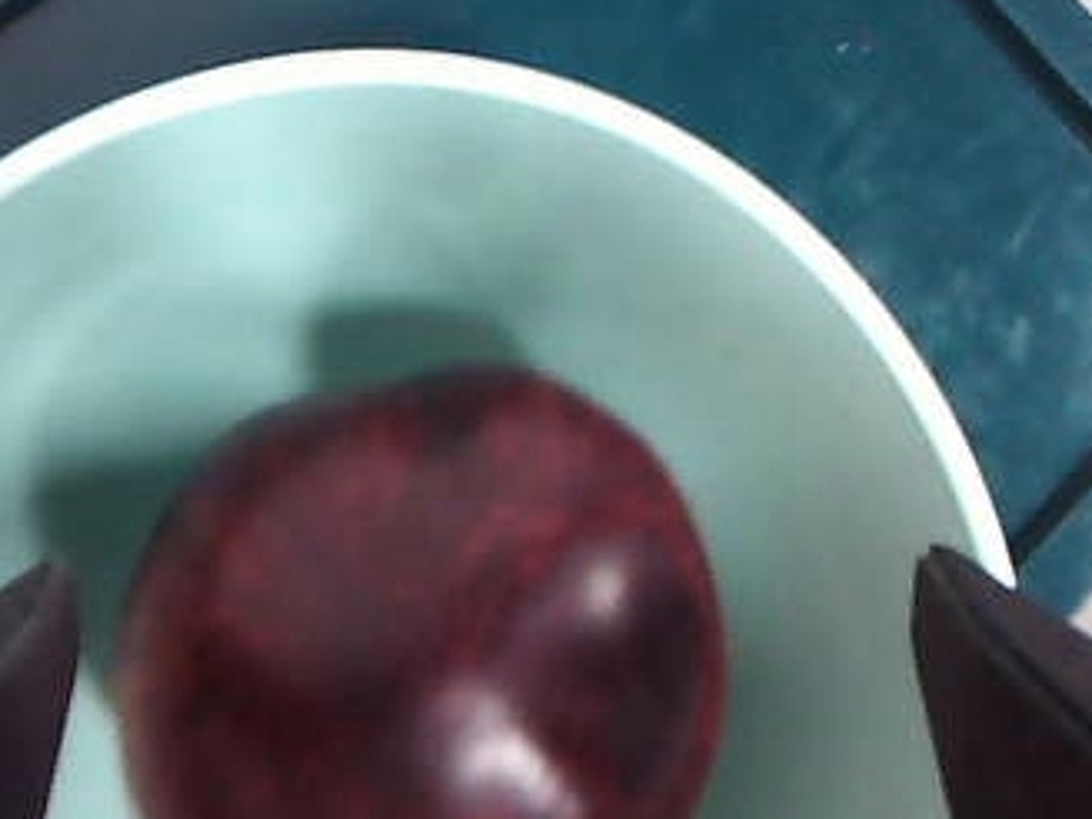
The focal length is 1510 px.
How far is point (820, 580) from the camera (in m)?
0.16
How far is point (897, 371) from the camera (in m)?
0.15
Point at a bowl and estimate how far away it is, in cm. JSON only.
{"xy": [251, 234], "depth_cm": 16.9}
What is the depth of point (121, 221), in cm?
15.6
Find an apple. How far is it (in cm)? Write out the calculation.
Location: (421, 667)
Endpoints: (126, 734), (717, 615)
Size in pixels = sqrt((717 - 126)^2 + (734 - 615)^2) = 603 px
Real size ≈ 5.8 cm
Distance from the camera = focal length * real size / size in pixels = 1510 * 5.8 / 603 = 14.5 cm
